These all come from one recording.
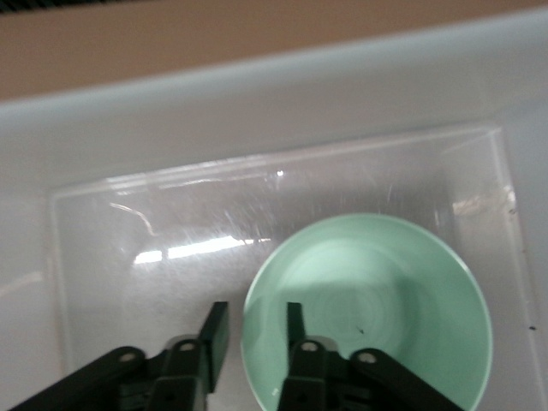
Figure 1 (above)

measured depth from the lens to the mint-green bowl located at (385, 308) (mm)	205
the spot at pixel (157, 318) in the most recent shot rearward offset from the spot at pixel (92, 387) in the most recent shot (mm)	115
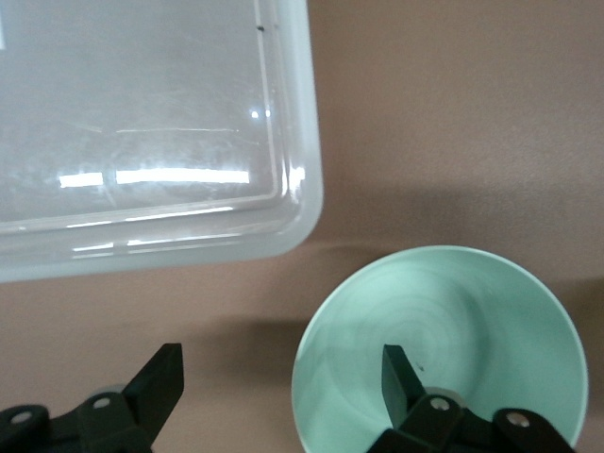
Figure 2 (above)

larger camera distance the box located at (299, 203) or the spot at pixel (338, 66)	spot at pixel (338, 66)
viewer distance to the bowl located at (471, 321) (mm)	187
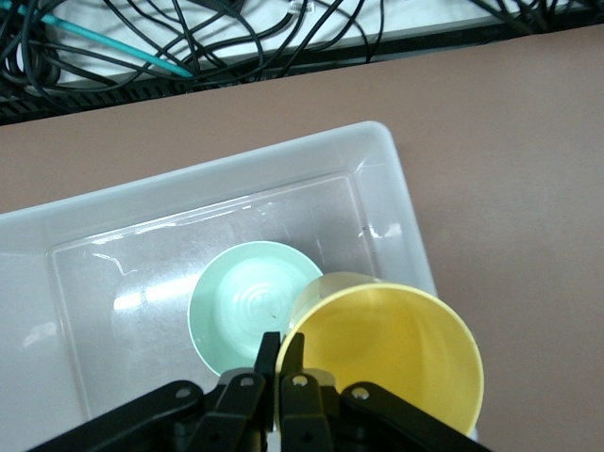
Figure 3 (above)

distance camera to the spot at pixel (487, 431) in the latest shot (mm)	343
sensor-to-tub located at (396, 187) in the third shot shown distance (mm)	259
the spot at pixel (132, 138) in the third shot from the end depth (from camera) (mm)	156
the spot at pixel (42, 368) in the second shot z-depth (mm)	188
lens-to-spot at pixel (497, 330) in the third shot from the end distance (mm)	202
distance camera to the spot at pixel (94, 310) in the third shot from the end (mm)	212
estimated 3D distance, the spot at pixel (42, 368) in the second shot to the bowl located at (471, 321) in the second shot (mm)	223
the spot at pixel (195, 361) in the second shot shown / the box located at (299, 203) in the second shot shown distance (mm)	137
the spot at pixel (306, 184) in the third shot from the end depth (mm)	211
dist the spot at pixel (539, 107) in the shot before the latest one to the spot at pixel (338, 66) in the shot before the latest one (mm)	103
